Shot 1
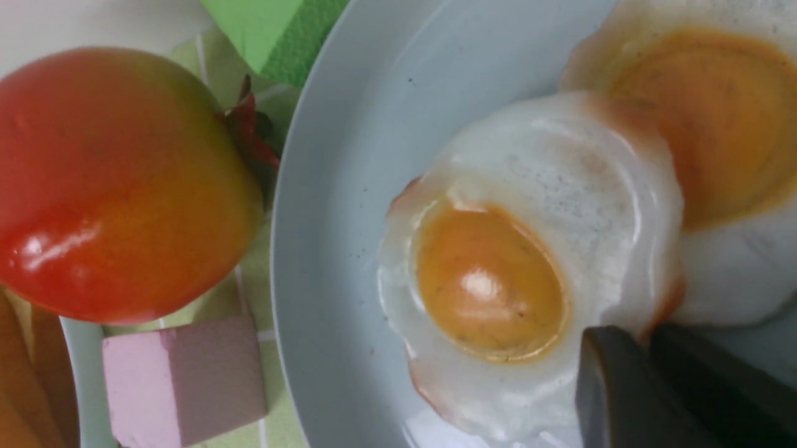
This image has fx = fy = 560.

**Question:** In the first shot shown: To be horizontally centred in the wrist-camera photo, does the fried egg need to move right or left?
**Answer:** left

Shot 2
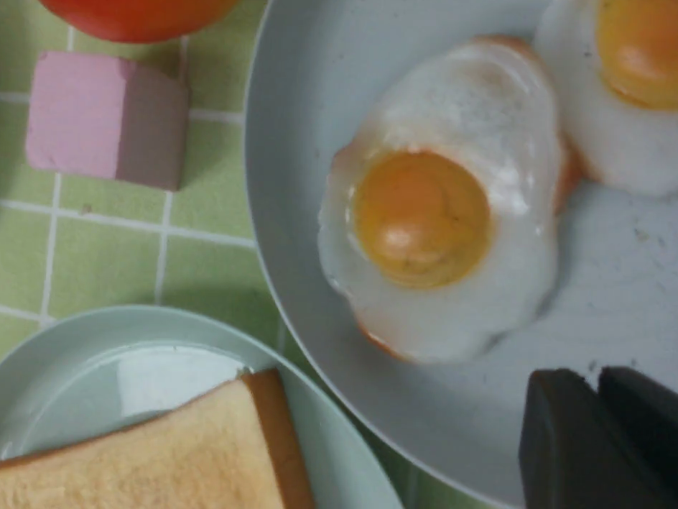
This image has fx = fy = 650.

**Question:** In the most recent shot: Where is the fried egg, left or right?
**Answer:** right

